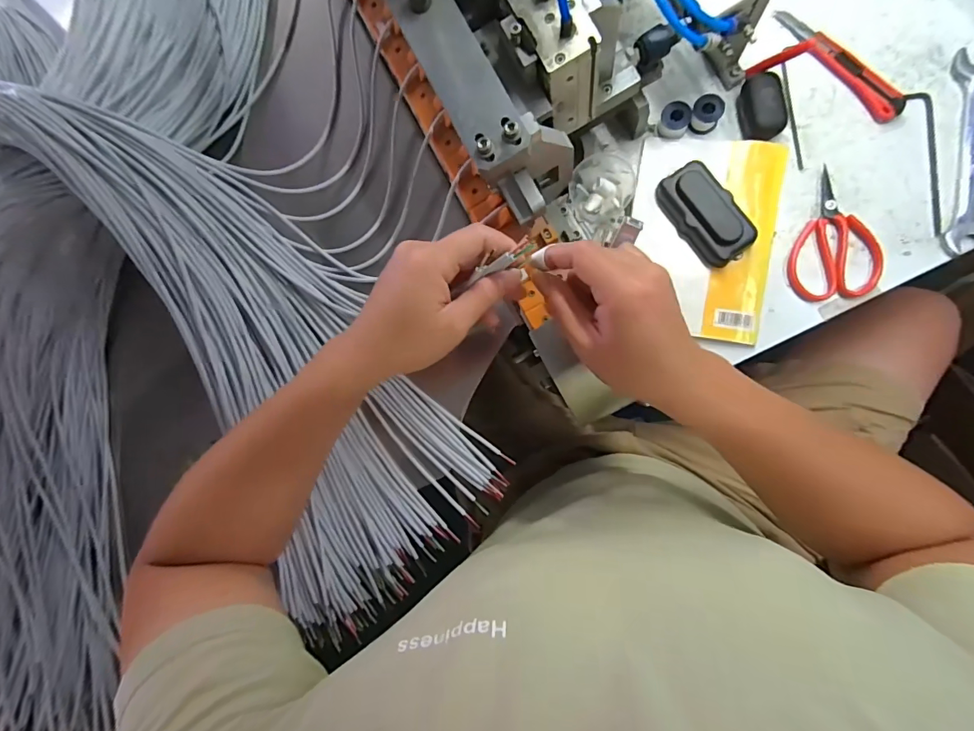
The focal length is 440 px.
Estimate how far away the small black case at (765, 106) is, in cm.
44.5
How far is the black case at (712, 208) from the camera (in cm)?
45.3
